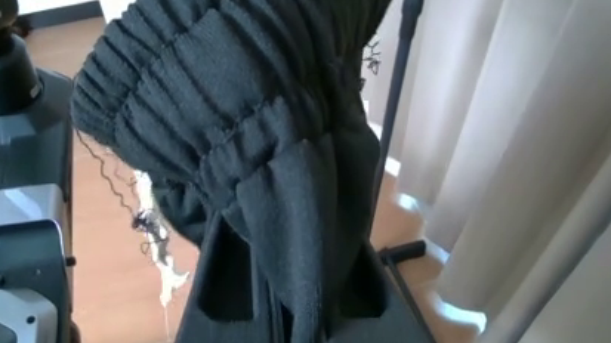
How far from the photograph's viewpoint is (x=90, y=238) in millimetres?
1456

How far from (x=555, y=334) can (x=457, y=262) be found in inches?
12.61

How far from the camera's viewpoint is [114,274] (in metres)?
1.369

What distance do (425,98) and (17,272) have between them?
1.112 metres

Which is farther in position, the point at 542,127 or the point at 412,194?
the point at 412,194

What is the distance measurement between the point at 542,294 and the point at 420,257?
20.30 inches

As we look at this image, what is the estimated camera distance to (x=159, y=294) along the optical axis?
4.344 ft

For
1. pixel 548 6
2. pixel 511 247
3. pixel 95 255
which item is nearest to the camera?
pixel 548 6

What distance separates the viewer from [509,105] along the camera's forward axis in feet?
3.273

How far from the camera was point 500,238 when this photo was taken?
1138 millimetres

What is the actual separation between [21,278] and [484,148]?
981mm

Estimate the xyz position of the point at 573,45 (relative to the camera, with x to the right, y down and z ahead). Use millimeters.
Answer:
(406, -193, 793)

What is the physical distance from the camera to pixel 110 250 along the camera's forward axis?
4.686 feet

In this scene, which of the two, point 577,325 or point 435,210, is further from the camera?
point 435,210

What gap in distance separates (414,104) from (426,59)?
0.521ft

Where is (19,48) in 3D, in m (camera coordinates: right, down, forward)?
(-0.335, -0.146, 0.519)

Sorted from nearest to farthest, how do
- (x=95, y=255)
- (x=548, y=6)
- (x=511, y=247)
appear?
1. (x=548, y=6)
2. (x=511, y=247)
3. (x=95, y=255)

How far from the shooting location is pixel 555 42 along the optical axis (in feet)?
2.664

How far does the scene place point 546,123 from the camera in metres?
0.901

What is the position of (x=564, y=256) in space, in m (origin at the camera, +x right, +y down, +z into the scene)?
(0.458, 0.154, 0.908)

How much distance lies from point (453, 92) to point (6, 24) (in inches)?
38.79

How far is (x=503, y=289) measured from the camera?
122.4 centimetres

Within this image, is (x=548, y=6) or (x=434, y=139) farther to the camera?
(x=434, y=139)
